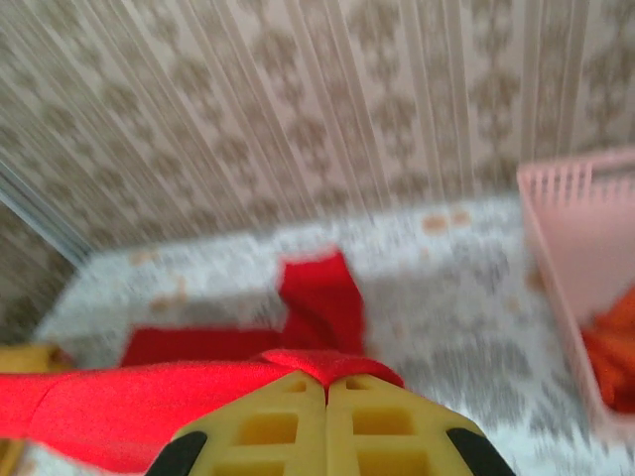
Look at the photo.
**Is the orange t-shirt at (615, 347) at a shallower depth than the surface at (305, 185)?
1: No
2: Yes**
2

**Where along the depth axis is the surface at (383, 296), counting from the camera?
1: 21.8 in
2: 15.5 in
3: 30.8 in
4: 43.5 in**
1

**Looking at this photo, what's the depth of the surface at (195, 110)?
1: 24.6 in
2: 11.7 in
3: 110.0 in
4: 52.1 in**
1

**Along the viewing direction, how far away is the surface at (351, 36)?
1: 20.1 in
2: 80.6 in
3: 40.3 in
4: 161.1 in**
1

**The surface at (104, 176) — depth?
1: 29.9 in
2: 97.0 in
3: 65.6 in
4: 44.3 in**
1

